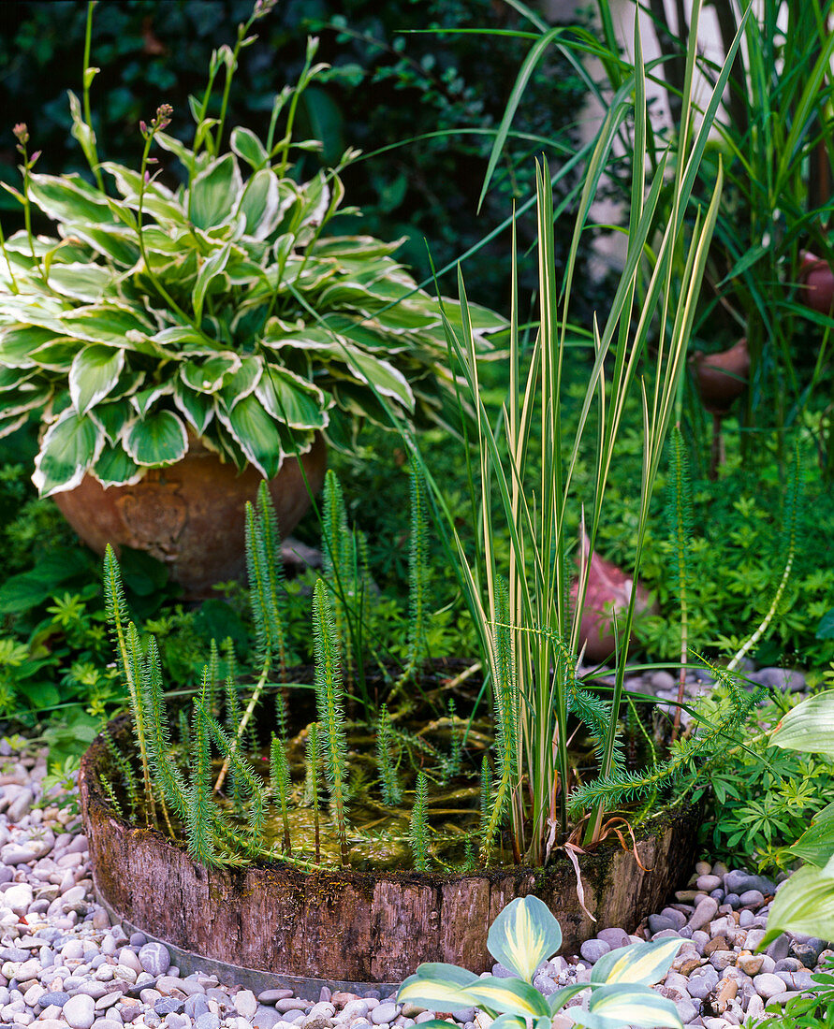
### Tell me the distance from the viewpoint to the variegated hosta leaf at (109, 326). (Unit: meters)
Approximately 1.88 meters.

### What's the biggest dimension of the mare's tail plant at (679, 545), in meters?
Maybe 0.34 meters.

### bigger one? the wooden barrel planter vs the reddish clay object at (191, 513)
I think the wooden barrel planter.

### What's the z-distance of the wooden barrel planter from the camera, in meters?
Around 1.30 meters.

